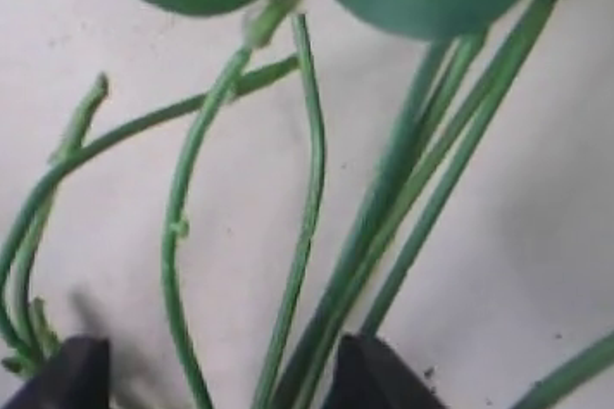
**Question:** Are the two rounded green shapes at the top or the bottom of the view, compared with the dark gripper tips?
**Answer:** Top

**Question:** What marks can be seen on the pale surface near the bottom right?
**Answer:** Small dark specks

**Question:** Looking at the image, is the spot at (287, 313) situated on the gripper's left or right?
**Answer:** right

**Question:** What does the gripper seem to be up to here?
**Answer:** It seems to be reaching toward some thin green stems, perhaps to handle or pick them.

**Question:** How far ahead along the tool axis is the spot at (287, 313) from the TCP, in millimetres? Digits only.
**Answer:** 53

